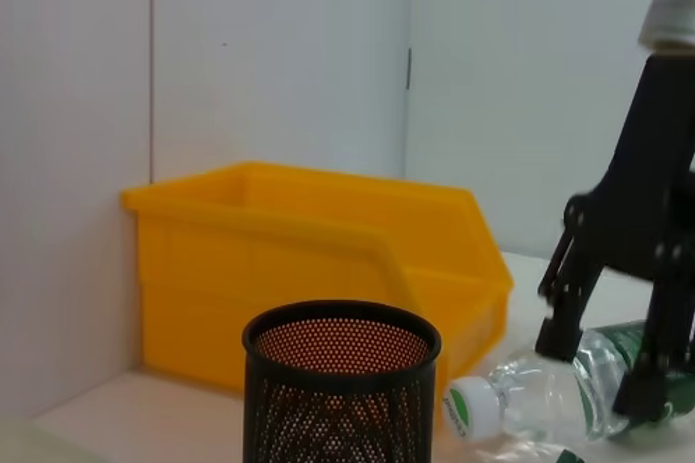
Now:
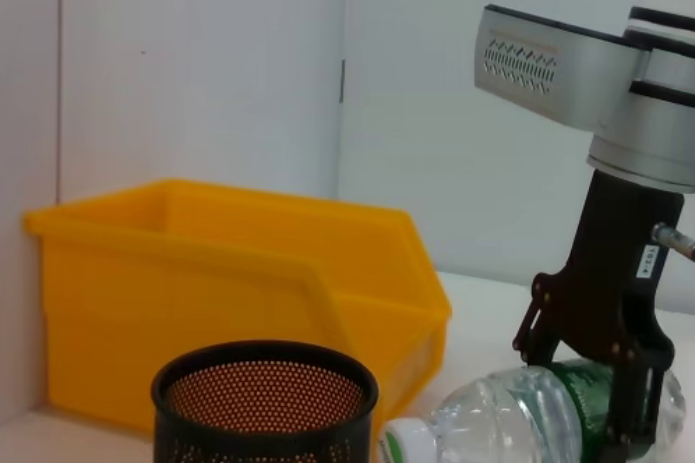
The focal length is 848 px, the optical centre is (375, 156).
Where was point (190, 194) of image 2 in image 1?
[267, 175]
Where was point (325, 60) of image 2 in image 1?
[392, 49]
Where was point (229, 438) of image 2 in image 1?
[311, 377]
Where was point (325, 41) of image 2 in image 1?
[391, 30]
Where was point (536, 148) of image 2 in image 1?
[598, 131]
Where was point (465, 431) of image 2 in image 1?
[524, 389]
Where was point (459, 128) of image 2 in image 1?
[522, 113]
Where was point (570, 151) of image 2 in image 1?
hidden
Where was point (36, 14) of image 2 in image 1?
[131, 11]
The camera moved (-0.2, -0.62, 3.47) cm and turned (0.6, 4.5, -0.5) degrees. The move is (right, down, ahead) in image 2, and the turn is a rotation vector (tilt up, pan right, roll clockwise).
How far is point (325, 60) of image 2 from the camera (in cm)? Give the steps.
Same point in image 1: (392, 49)
Lens distortion: small
With the camera's turn undone = (392, 49) rotated by (-0.6, -4.5, 0.5) degrees = (326, 58)
Shift in y = 58 - 60 = -2 px, too small to triangulate
Depth by eye ≈ 81.8 cm
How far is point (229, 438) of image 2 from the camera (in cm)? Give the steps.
Same point in image 1: (311, 377)
Lens distortion: small
With the camera's turn undone = (311, 377) rotated by (-0.6, -4.5, 0.5) degrees = (241, 388)
Shift in y = 388 - 438 = -50 px
Pixels from centre = 388 - 156 = 232 px
Depth = (focal length · move down - pixels from centre · move ahead) / shift = (848 · (-0.62) - 232 · 3.47) / (-50) = (-525.76 - 805.04) / (-50) = -1330.8 / (-50) = 26.6 cm
